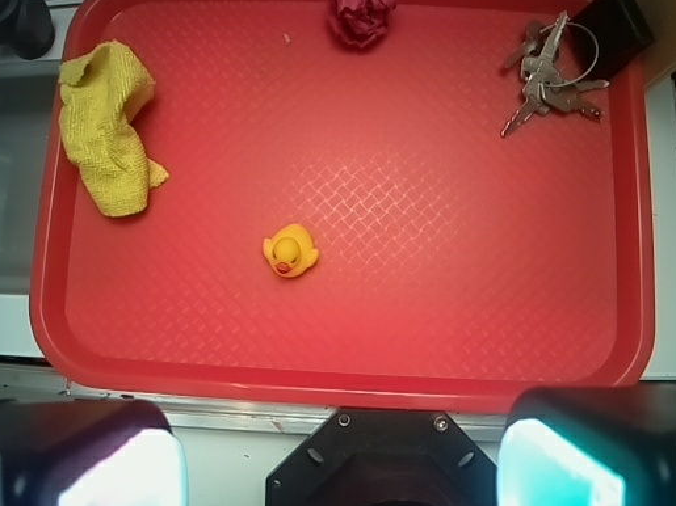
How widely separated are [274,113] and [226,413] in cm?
21.3

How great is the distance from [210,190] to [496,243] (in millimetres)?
200

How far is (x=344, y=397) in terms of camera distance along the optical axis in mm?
267

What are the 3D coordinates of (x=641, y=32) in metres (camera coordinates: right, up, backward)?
(0.201, 0.147, -0.276)

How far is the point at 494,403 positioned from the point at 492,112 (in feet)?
0.652

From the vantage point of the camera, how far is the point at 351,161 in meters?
0.306

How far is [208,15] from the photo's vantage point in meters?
0.319

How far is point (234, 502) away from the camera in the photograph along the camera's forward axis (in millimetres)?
279

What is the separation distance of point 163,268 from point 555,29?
327 millimetres

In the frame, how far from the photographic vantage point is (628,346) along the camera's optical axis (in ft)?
0.914

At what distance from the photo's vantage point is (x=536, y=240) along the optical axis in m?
0.297

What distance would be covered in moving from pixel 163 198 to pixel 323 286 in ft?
0.420

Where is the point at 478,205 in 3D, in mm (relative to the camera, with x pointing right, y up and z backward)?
(96, 33, -300)

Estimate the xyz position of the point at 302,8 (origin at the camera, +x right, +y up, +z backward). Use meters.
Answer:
(-0.026, 0.182, -0.322)

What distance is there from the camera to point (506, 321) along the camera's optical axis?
0.288 m

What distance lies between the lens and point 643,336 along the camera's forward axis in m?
0.274

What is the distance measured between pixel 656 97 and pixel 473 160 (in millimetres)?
160

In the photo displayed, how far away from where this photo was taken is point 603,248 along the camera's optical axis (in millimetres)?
296
